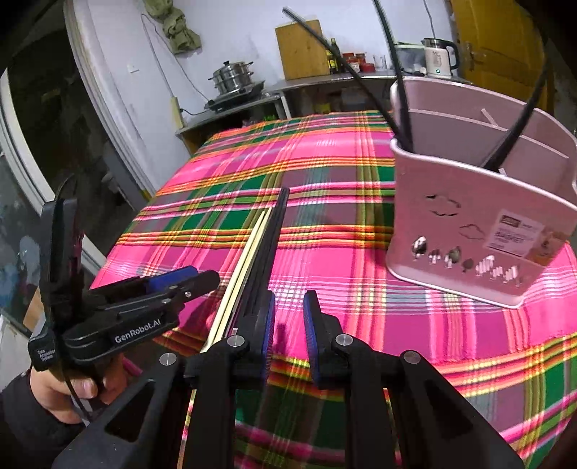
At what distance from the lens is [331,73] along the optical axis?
44.80 inches

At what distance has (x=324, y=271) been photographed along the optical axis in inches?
7.58

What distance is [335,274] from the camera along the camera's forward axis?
0.187 meters

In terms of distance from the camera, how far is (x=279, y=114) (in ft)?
3.573

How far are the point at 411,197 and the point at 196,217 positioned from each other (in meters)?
0.292

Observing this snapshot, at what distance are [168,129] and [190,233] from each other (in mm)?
1271

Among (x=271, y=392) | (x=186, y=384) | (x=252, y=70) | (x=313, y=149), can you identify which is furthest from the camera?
(x=252, y=70)

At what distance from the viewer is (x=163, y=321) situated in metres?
0.118

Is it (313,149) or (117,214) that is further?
(117,214)

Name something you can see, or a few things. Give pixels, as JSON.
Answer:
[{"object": "pink holder", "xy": [480, 231]}]

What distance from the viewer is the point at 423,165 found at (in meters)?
0.094

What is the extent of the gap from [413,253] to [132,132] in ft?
4.627

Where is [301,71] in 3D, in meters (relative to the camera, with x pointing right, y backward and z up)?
(0.100, -1.174, 1.147)

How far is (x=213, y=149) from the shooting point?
21.26 inches

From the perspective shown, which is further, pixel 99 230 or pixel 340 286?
pixel 99 230

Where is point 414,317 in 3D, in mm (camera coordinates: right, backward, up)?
(95, -139, -56)

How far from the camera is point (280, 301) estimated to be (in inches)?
7.27

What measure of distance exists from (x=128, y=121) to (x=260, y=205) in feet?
4.025
